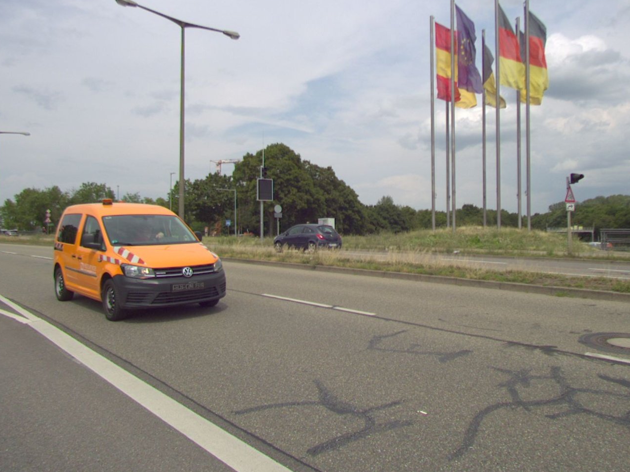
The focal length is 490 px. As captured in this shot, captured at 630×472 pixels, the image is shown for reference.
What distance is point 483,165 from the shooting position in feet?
151

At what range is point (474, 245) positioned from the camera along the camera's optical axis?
29.1 metres

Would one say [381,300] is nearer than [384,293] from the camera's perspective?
Yes

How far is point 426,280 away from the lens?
35.4ft

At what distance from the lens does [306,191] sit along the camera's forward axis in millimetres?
59962

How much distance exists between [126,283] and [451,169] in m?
35.2

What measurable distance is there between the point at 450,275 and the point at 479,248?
61.4 ft

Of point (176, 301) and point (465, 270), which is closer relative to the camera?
point (176, 301)

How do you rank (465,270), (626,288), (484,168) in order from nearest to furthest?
(626,288)
(465,270)
(484,168)

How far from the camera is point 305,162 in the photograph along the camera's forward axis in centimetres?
7284

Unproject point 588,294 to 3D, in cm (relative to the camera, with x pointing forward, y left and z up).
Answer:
(826, -465, -97)

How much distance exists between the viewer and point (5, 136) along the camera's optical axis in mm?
47125

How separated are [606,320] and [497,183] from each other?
33.7 metres

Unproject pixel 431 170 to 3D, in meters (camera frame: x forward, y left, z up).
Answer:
(43.07, -10.31, 5.66)

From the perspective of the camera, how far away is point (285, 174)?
2354 inches

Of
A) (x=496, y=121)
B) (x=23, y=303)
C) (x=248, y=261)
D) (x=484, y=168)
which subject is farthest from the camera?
(x=484, y=168)

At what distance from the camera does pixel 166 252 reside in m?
8.74

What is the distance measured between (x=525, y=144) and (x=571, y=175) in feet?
69.4

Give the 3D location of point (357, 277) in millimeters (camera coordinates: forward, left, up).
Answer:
(12332, -1073, -1006)

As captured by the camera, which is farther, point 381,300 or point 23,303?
point 23,303

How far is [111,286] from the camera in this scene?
7.91 metres

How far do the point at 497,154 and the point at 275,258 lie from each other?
2772 centimetres

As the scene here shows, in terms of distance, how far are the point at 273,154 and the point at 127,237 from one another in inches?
2053
